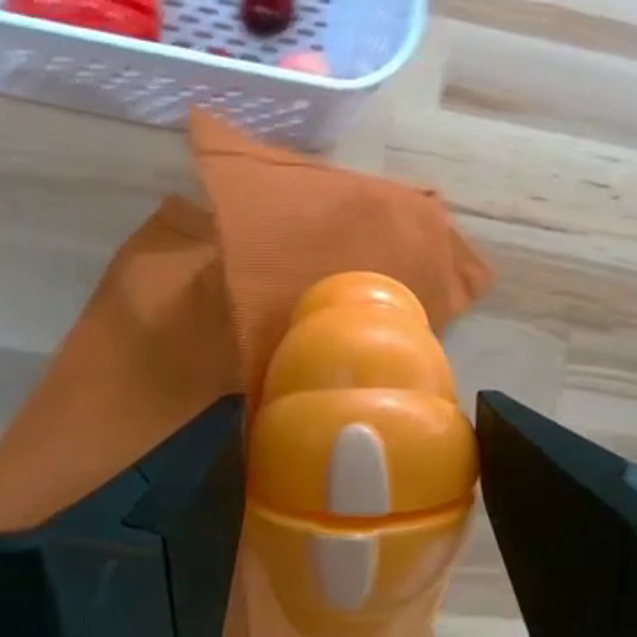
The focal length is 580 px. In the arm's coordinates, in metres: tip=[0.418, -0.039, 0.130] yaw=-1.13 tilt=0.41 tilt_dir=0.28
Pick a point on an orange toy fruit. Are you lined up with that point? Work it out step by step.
Orange toy fruit: pixel (356, 445)
Going straight down, the gripper lands at: (370, 416)
Offset right in the image ≈ -0.006 m
Offset up in the image ≈ -0.001 m
Image right, in the arm's axes = (cos(yaw), sin(yaw)) = (cos(-1.13), sin(-1.13)) = (0.427, -0.904)
Image up, in the arm's axes = (-sin(yaw), cos(yaw)) = (0.904, 0.427)
Move = offset right × image right + offset up × image up = -0.006 × (0.427, -0.904) + (-0.001) × (0.904, 0.427) = (-0.003, 0.005) m
New position = tip + move = (0.418, -0.039) + (-0.003, 0.005) = (0.415, -0.034) m
Length of the move = √((-0.003)² + 0.005²) = 0.006 m
Lined up (within 0.02 m)? 0.006 < 0.02, so yes
